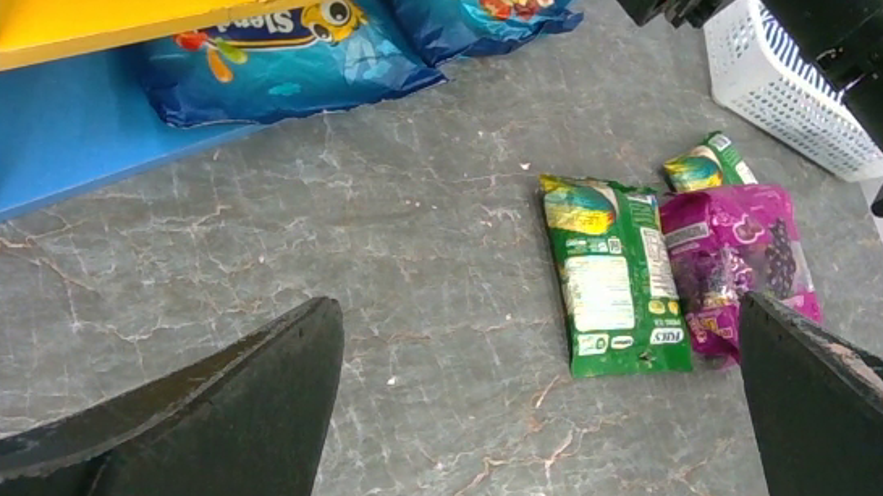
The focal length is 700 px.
### Is the purple candy bag at pixel (733,243) located up or down from the green bag at pixel (628,336), as seen in the picture?
up

### Say right or left: which way should the purple candy bag at pixel (733,243) move to be centred horizontally in this photo?
left

### Must the green bag at pixel (628,336) go left or right to be in the horizontal centre of the picture?
left

